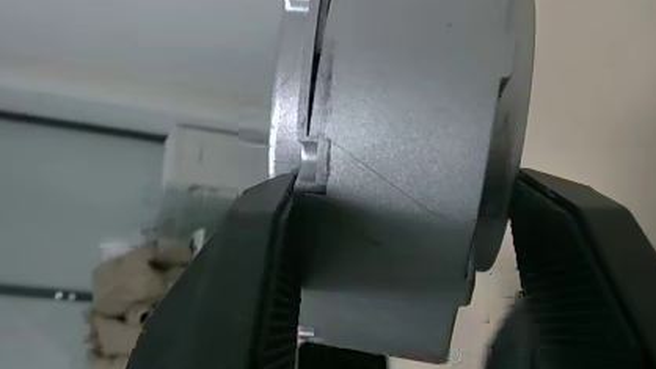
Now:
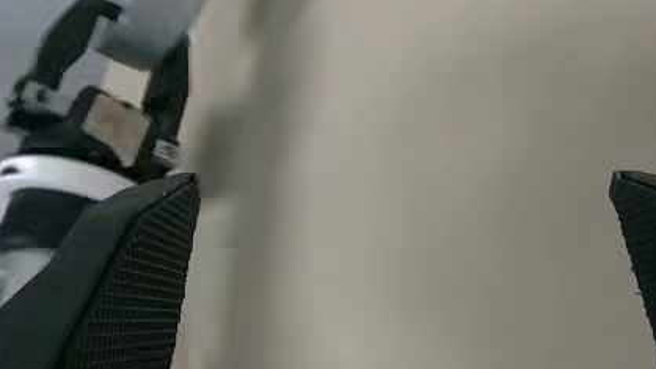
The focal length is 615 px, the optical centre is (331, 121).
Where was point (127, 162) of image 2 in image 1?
hidden
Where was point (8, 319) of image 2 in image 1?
on the gripper
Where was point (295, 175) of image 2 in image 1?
hidden
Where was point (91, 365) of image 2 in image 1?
on the gripper
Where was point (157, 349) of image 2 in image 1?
on the gripper
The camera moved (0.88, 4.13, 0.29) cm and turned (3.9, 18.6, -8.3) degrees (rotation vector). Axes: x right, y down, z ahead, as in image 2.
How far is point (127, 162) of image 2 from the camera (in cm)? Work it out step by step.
Same point in image 1: hidden, so can't triangulate
Depth ≈ 25.4 cm
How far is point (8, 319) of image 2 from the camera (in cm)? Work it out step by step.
Same point in image 1: it moves with the camera, so can't triangulate
Depth ≈ 6.2 cm
